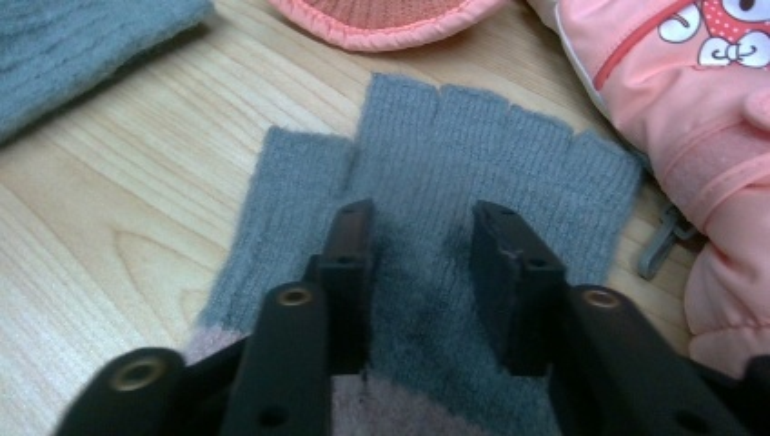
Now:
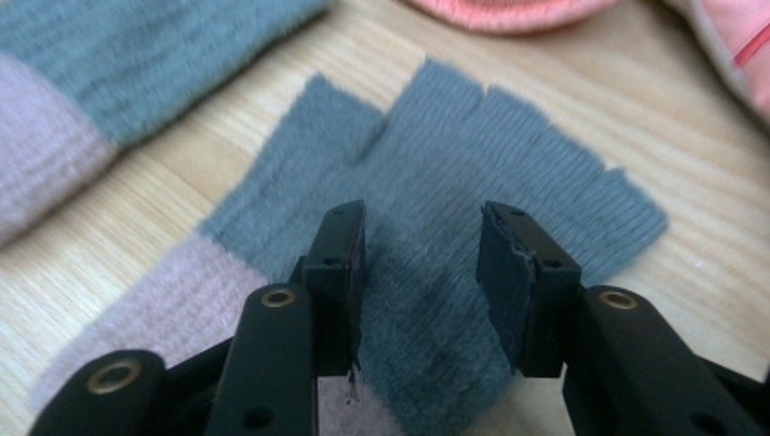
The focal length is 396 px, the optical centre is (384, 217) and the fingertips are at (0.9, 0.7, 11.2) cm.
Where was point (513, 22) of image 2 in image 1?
[383, 42]
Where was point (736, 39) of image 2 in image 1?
[591, 62]
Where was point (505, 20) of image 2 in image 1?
[376, 40]
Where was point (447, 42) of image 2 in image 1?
[323, 60]
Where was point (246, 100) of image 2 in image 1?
[104, 116]
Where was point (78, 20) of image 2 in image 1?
out of view
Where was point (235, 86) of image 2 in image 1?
[95, 101]
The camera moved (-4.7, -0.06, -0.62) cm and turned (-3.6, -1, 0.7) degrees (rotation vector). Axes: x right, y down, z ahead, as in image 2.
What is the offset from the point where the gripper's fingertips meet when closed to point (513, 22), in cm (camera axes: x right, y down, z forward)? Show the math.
In image 1: (383, 42)
Lens distortion: small
With the camera's turn undone = (383, 42) rotated by (3.6, 1, -0.7) degrees = (388, 11)
Parallax in x = 388 - 513 = -125 px
Pixels from centre = 388 - 384 = 4 px
Depth = (focal length · move right - pixels from centre · move ahead) / parallax = (396 · (-4.7) - 4 · (-0.62)) / (-125) = (-1861.2 - (-2.48)) / (-125) = -1858.72 / (-125) = 14.9 cm
Right of the camera = (x - centre x) · depth / focal length = (513 - 384) · 14.9 / 396 = 4.9 cm
Down from the camera = (y - centre y) · depth / focal length = (22 - 217) · 14.9 / 396 = -7.3 cm
From the fingertips = (right, down, depth) - fingertips = (4.9, -7.3, 14.9) - (0.9, 0.7, 11.2) = (4.0, -8.0, 3.7) cm
Would closing now pinch that exact spot? no
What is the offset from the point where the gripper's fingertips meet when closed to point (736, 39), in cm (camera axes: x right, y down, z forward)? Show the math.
In image 1: (591, 62)
Lens distortion: small
With the camera's turn undone = (591, 62) rotated by (3.6, 1, -0.7) degrees = (604, 28)
Parallax in x = 604 - 736 = -132 px
Pixels from centre = 604 - 384 = 220 px
Depth = (focal length · move right - pixels from centre · move ahead) / parallax = (396 · (-4.7) - 220 · (-0.62)) / (-132) = (-1861.2 - (-136.4)) / (-132) = -1724.8 / (-132) = 13.1 cm
Right of the camera = (x - centre x) · depth / focal length = (736 - 384) · 13.1 / 396 = 11.6 cm
Down from the camera = (y - centre y) · depth / focal length = (39 - 217) · 13.1 / 396 = -5.9 cm
From the fingertips = (right, down, depth) - fingertips = (11.6, -5.9, 13.1) - (0.9, 0.7, 11.2) = (10.7, -6.6, 1.9) cm
Would closing now pinch that exact spot? no
